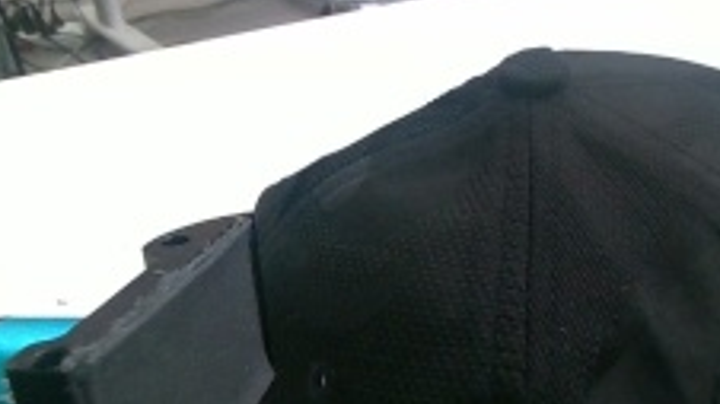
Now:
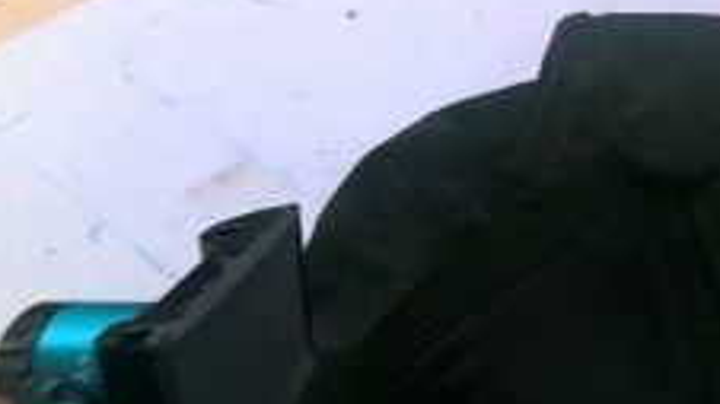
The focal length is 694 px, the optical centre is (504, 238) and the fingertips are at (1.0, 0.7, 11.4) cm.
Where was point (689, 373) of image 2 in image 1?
[497, 199]
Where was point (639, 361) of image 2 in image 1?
[467, 186]
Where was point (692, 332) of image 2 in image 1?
[508, 173]
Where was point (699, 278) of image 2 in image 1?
[525, 144]
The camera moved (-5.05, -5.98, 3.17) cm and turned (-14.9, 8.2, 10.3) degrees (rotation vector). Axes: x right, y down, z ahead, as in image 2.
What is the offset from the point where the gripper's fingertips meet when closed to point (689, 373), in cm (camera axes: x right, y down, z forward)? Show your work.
In image 1: (497, 199)
Lens distortion: small
Without the rotation = (497, 199) rotated by (14.9, -8.2, -10.3) degrees = (370, 21)
Disparity in y = 21 - 373 = -352 px
Pixels from centre = 21 - 238 = -217 px
Depth = (focal length · move down - pixels from centre · move ahead) / disparity = (694 · (-5.98) - (-217) · 3.17) / (-352) = (-4150.12 - (-687.89)) / (-352) = -3462.23 / (-352) = 9.8 cm
Right of the camera = (x - centre x) · depth / focal length = (689 - 504) · 9.8 / 694 = 2.6 cm
Down from the camera = (y - centre y) · depth / focal length = (373 - 238) · 9.8 / 694 = 1.9 cm
From the fingertips = (right, down, depth) - fingertips = (2.6, 1.9, 9.8) - (1.0, 0.7, 11.4) = (1.6, 1.2, -1.6) cm
Between the fingers? yes
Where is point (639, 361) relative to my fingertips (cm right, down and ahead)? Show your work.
In image 1: (467, 186)
Lens distortion: small
Without the rotation = (467, 186) rotated by (14.9, -8.2, -10.3) degrees = (335, 12)
Disparity in y = 12 - 361 = -349 px
Pixels from centre = 12 - 238 = -226 px
Depth = (focal length · move down - pixels from centre · move ahead) / disparity = (694 · (-5.98) - (-226) · 3.17) / (-349) = (-4150.12 - (-716.42)) / (-349) = -3433.7 / (-349) = 9.8 cm
Right of the camera = (x - centre x) · depth / focal length = (639 - 504) · 9.8 / 694 = 1.9 cm
Down from the camera = (y - centre y) · depth / focal length = (361 - 238) · 9.8 / 694 = 1.7 cm
From the fingertips = (right, down, depth) - fingertips = (1.9, 1.7, 9.8) - (1.0, 0.7, 11.4) = (0.9, 1.0, -1.6) cm
Between the fingers? yes
